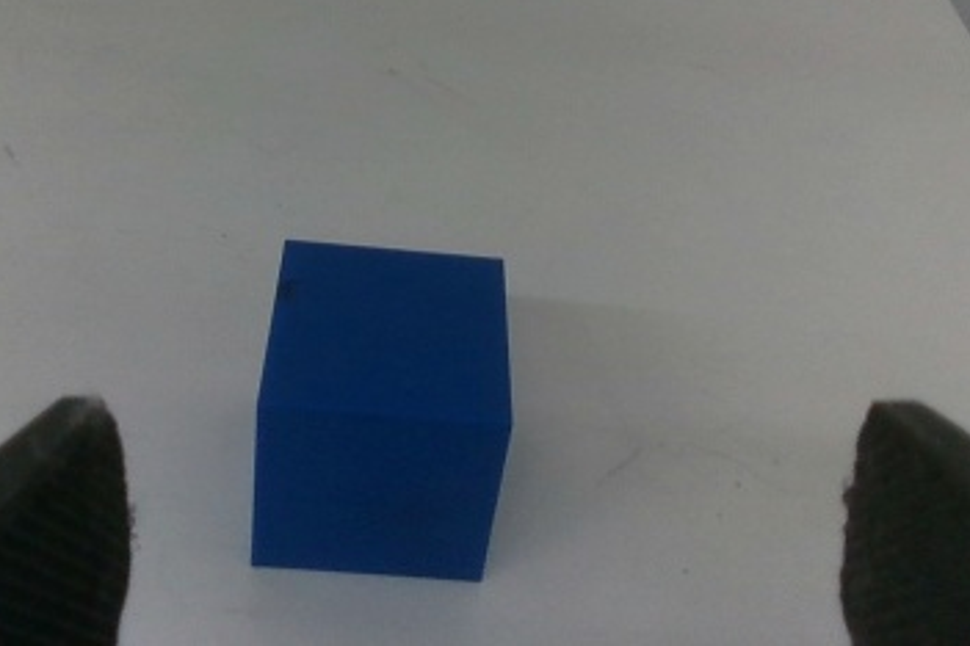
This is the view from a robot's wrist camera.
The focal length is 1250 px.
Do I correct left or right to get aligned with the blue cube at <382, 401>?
The blue cube at <382, 401>? left.
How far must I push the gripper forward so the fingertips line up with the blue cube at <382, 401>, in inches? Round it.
Around 4 in forward.
